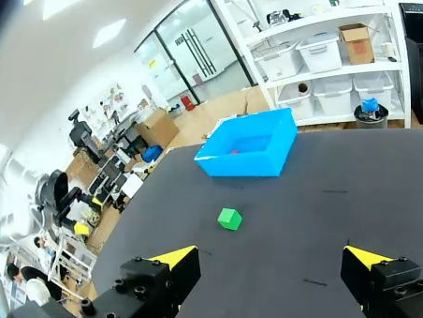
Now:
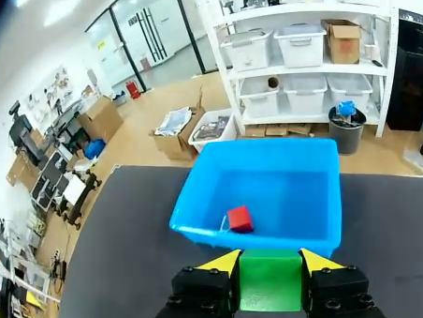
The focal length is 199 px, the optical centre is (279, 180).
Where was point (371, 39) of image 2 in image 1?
[387, 38]
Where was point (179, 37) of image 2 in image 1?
[225, 54]
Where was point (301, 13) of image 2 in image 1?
[319, 24]
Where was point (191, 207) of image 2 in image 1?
[211, 155]
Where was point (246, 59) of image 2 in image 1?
[277, 70]
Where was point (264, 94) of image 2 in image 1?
[297, 98]
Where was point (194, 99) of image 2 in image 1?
[241, 108]
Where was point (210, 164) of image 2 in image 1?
[227, 134]
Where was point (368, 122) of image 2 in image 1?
[395, 117]
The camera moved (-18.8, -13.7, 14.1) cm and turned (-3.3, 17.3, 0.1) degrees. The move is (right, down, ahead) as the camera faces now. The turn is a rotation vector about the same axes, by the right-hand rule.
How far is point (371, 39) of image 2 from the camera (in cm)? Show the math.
In image 1: (387, 38)
Lens distortion: too large to triangulate
Depth ≈ 116.5 cm
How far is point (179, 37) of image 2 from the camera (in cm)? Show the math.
In image 1: (225, 54)
Lens distortion: too large to triangulate
Depth ≈ 230.0 cm
